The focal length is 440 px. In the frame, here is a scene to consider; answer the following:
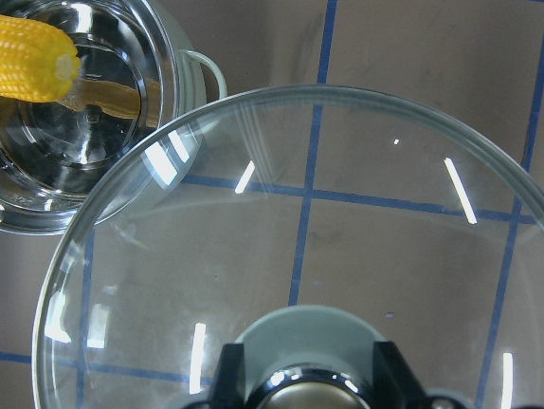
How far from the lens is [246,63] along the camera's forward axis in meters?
0.476

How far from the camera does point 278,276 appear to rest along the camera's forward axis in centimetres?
47.7

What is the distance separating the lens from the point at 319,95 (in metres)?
0.200

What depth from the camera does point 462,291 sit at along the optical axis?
0.500 metres

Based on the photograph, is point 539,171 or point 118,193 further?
point 539,171

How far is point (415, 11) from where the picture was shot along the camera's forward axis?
0.465 meters

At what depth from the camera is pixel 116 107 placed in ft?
1.417

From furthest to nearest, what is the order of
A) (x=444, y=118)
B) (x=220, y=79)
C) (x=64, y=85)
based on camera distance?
(x=220, y=79), (x=64, y=85), (x=444, y=118)

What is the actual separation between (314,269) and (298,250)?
0.029m

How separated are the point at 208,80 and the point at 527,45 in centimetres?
34.8

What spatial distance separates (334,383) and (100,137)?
38.3cm

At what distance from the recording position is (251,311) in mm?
424

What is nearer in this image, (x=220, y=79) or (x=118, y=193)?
(x=118, y=193)

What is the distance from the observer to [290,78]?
0.478 m

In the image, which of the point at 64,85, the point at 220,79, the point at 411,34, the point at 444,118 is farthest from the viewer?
the point at 411,34

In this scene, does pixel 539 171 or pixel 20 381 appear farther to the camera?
pixel 20 381

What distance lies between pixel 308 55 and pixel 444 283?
11.76 inches

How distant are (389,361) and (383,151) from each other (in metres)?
0.351

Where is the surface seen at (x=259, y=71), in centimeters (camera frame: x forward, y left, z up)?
(47.7, 1.4, 14.5)

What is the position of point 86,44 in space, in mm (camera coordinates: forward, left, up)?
(433, 183, 158)

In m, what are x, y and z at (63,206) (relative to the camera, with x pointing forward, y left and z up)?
(0.398, 0.188, -0.002)

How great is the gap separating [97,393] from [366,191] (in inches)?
13.63

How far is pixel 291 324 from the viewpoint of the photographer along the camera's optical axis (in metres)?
0.156
